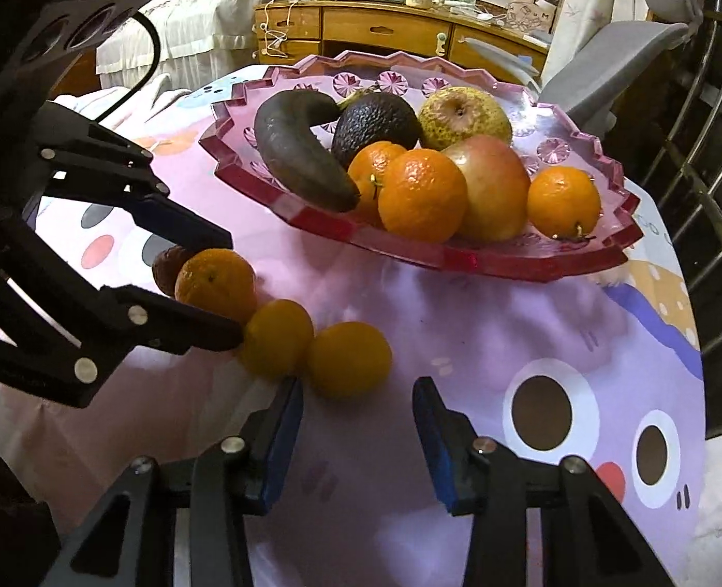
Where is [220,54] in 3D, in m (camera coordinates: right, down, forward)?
(-0.624, -1.083, 1.020)

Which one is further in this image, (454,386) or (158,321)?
(454,386)

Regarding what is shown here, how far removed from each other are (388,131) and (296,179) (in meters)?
0.083

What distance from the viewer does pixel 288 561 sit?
0.093m

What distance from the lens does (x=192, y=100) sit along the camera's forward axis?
331 mm

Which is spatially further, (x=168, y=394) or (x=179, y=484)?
(x=168, y=394)

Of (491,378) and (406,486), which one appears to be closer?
(406,486)

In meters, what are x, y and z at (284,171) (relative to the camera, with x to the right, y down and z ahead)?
(-0.037, -0.059, 0.143)

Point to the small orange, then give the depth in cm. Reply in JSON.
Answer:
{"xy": [349, 359], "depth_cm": 11.9}

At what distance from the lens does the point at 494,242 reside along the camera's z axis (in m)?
0.159

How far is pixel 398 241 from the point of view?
0.096 m

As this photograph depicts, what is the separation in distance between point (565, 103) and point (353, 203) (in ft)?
1.828

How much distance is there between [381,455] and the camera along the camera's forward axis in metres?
0.123

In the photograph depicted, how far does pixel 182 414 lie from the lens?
12.5cm

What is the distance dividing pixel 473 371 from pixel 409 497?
68mm

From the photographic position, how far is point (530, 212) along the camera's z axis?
14.0 cm

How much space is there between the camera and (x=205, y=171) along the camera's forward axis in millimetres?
229

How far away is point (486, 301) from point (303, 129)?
0.138 meters
